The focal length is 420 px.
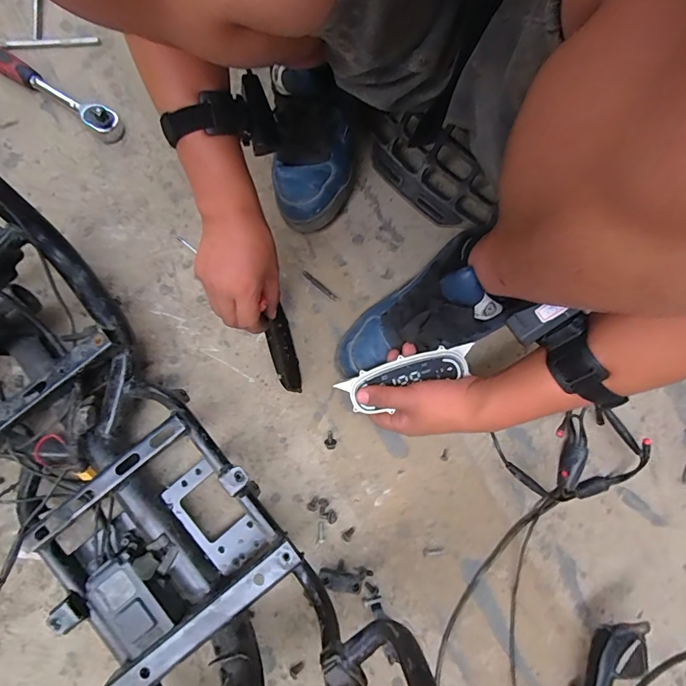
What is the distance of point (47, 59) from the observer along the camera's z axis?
0.595 meters

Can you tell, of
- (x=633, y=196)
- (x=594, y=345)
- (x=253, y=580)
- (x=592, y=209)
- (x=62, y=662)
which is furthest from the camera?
(x=62, y=662)

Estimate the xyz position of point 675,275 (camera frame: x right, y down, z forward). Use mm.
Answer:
(117, -24, 151)

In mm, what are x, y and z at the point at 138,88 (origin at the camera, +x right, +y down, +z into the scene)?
(-298, -370, 598)

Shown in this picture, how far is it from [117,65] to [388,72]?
1.621ft

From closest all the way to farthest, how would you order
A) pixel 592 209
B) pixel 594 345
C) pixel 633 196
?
pixel 633 196 → pixel 592 209 → pixel 594 345

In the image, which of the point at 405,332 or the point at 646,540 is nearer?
the point at 405,332

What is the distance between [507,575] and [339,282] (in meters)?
0.405

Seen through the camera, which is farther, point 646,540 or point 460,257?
point 646,540

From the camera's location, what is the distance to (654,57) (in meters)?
0.124

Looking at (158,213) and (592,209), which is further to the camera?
(158,213)

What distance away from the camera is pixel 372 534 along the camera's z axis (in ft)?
1.657

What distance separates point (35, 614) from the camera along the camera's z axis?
0.473m

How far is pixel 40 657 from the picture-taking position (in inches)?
18.33

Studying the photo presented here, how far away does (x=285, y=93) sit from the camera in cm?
47.2

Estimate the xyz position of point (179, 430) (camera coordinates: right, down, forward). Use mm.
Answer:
(-175, 95, 446)

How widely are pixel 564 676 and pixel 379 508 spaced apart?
0.270m

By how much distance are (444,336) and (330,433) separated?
18.3cm

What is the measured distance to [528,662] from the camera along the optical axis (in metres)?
0.483

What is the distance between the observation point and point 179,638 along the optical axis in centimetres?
41.6

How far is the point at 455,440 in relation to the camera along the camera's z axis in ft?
1.706

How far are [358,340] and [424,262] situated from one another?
0.507ft
